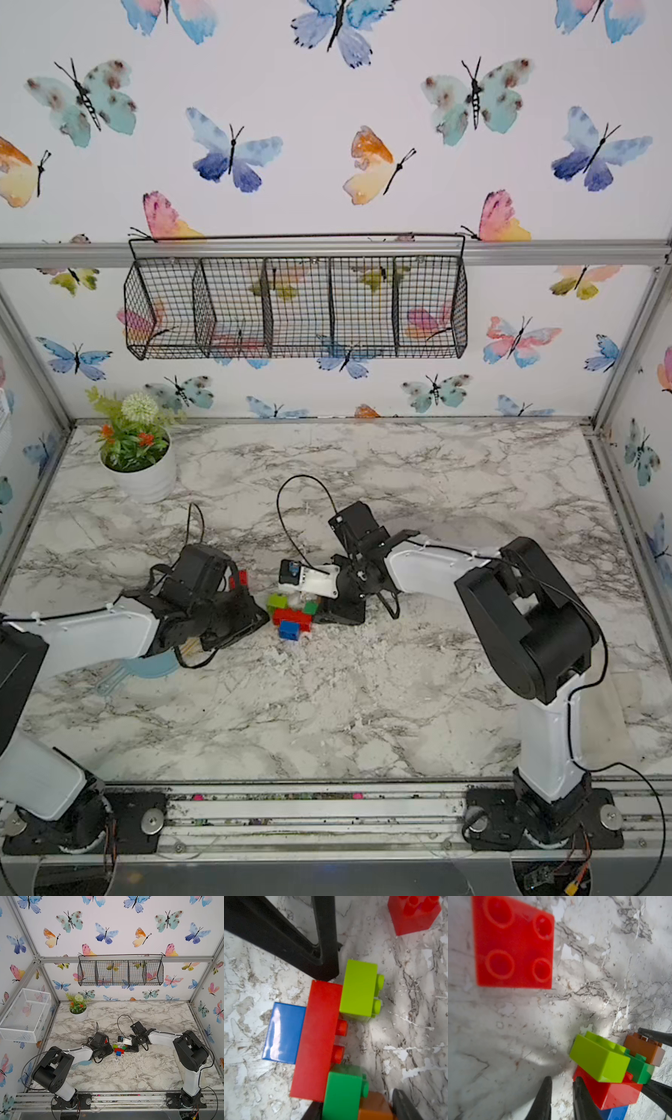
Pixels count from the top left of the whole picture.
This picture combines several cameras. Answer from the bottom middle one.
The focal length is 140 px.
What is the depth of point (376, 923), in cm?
12.7
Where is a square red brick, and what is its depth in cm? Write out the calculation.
Position in the image: (413, 913)
Edge pixels: (390, 916), (437, 916)
Size in the image = 437 - 390 = 47 px
Actual size ≈ 3.8 cm
Distance from the camera = focal length * actual size / size in the image = 140 * 3.8 / 47 = 11.3 cm
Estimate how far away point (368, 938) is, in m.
0.124
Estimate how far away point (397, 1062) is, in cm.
11.1
